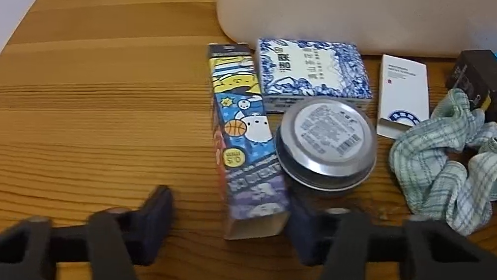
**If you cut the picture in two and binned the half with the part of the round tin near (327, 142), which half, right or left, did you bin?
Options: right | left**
right

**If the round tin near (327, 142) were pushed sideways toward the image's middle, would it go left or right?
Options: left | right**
left

